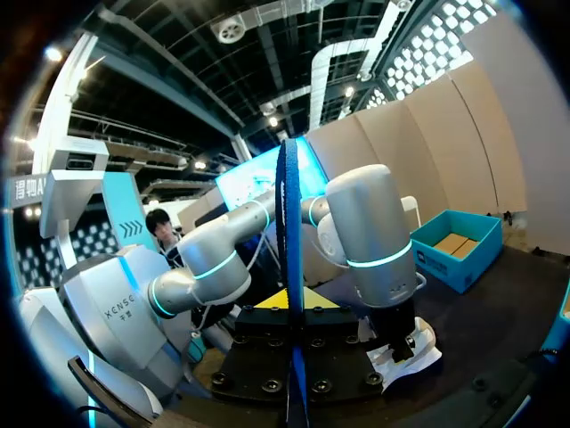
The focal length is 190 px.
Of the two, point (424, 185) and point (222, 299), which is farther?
point (424, 185)

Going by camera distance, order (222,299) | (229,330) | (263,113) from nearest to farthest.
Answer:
(222,299), (229,330), (263,113)

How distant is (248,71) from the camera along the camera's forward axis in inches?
122.39

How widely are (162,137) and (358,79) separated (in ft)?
18.391

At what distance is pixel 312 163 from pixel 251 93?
3579 millimetres

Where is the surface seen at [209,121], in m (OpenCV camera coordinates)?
(-2.071, -2.300, 3.648)

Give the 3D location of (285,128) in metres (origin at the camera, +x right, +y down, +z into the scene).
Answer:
(-0.414, -3.085, 5.881)

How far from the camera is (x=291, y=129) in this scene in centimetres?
590.1

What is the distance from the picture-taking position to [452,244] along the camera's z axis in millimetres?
663

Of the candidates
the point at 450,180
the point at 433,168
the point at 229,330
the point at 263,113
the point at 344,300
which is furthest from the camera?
the point at 263,113

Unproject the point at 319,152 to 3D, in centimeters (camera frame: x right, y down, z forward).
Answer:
(24.8, -75.7, 204.1)

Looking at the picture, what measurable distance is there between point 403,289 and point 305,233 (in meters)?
2.115

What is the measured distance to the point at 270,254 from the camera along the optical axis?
91.71 inches

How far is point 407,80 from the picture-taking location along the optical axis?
3037 mm

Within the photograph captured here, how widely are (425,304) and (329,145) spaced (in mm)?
1899

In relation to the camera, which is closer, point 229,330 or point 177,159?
point 229,330

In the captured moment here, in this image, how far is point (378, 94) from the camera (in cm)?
440.2

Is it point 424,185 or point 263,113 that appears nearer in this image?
point 424,185

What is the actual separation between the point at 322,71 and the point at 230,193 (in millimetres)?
3726

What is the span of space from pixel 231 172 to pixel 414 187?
2.171 m

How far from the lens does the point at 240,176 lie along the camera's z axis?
183.9 centimetres

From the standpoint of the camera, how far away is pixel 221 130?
4.180 metres

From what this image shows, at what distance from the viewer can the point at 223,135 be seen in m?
4.691
